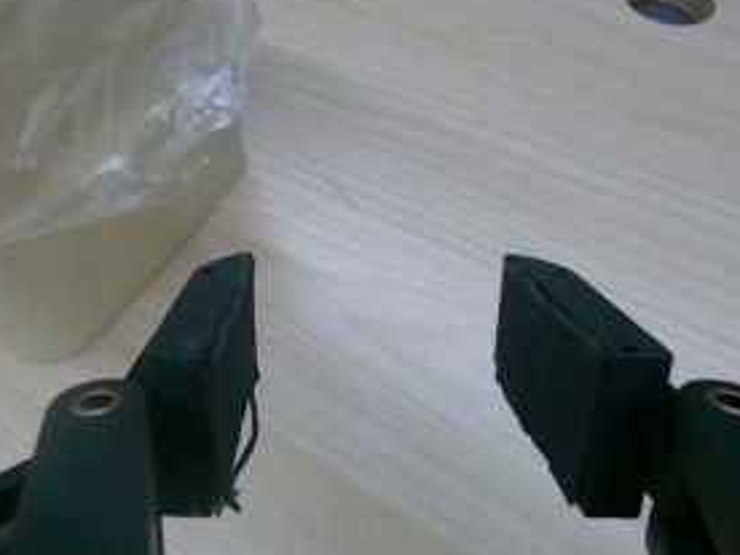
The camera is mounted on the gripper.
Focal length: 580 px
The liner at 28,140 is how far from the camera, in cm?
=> Approx. 14.5 cm.
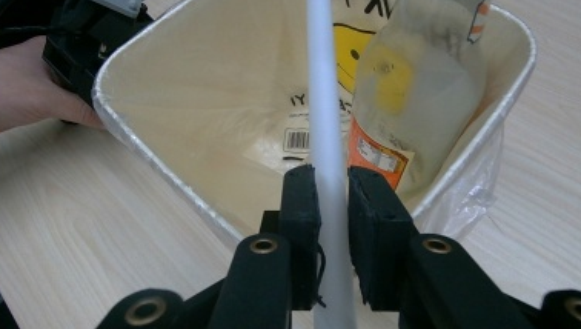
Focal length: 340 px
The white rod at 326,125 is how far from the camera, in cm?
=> Approx. 11.0 cm.
